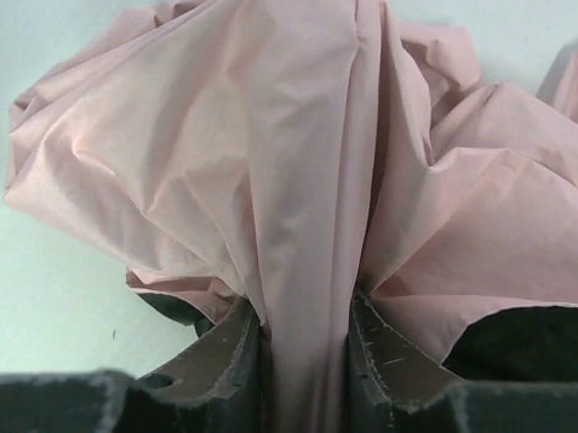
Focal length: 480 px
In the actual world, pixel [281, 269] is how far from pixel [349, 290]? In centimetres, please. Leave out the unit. 1.7
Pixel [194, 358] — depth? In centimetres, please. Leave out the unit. 8.7
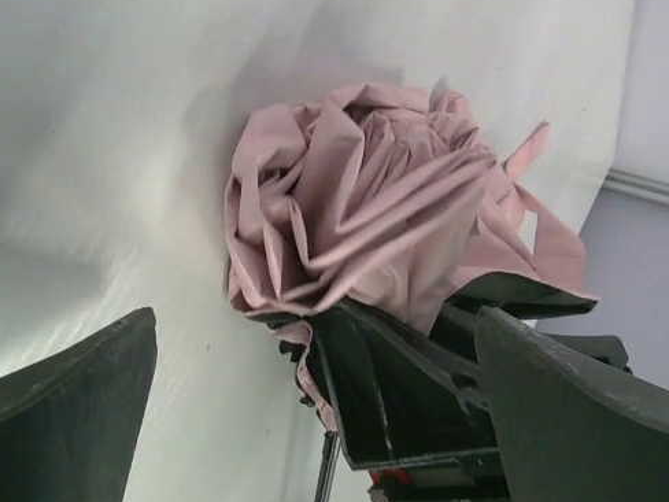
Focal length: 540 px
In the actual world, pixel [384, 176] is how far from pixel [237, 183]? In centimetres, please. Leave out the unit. 5.5
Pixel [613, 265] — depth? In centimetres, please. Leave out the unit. 87.5
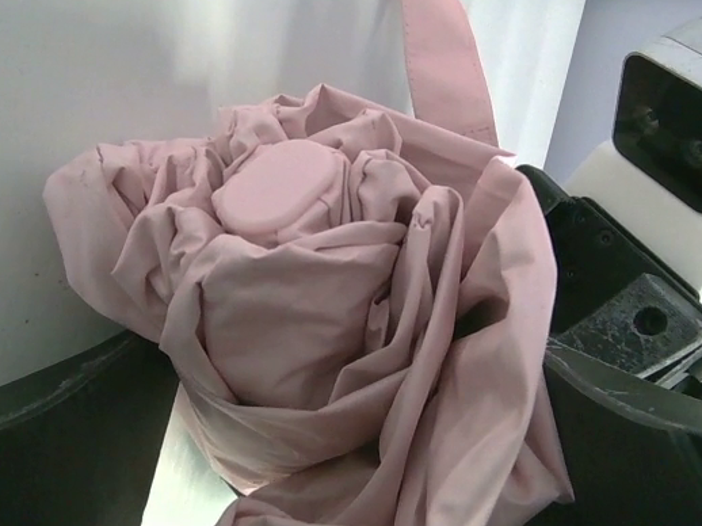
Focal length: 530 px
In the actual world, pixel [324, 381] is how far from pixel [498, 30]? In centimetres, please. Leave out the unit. 34.5
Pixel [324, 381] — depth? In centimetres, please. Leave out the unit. 10.2
